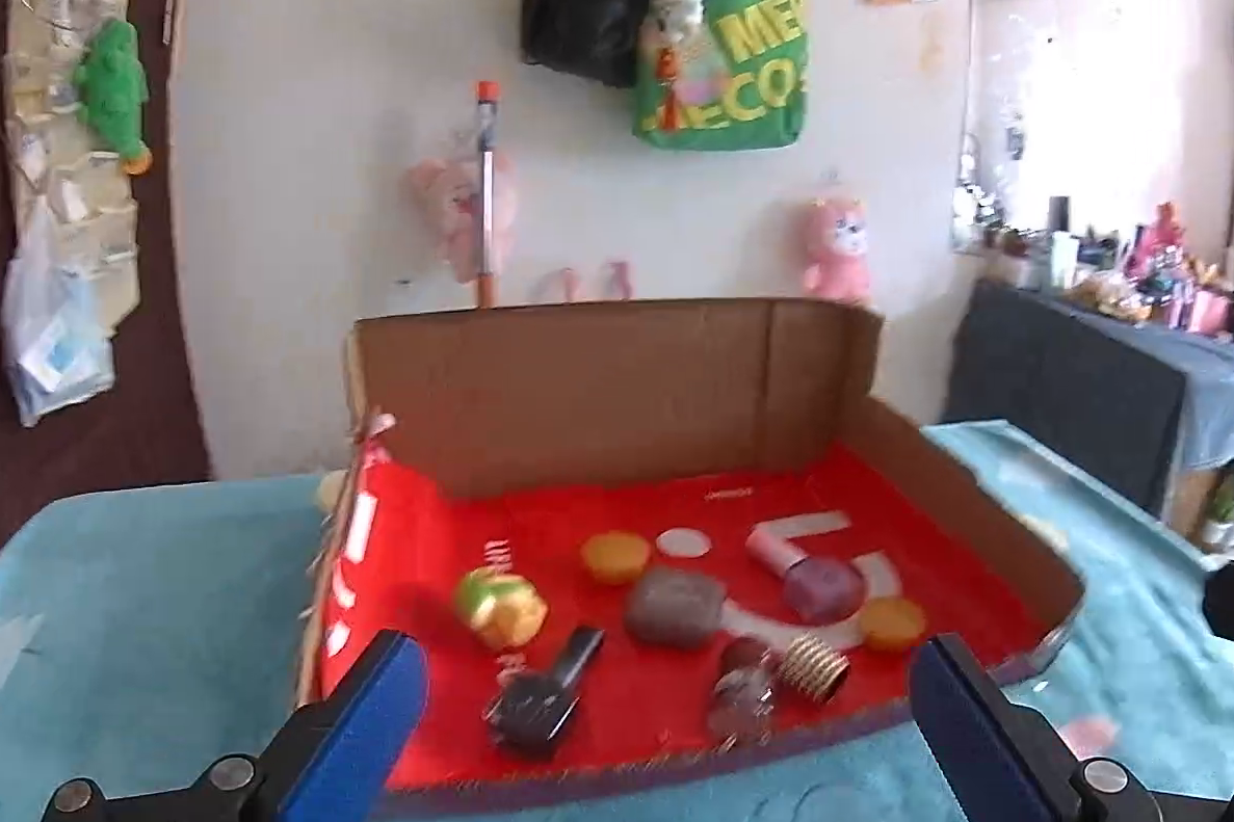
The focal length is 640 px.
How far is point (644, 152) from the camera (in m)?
1.152
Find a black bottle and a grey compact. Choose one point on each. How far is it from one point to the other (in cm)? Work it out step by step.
Black bottle: at (551, 693), depth ≈ 26.5 cm
Grey compact: at (676, 610), depth ≈ 31.9 cm
Difference across the image ≈ 6.1 cm
Depth difference = 31.9 - 26.5 = 5.4 cm
Total distance = √(difference across the image² + depth difference²) = √(6.1² + 5.4²) = 8.1 cm
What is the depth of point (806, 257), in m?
1.312
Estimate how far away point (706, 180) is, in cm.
120.2
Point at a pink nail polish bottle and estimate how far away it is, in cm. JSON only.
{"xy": [801, 574], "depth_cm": 35.3}
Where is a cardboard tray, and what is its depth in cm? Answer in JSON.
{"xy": [608, 381], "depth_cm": 43.1}
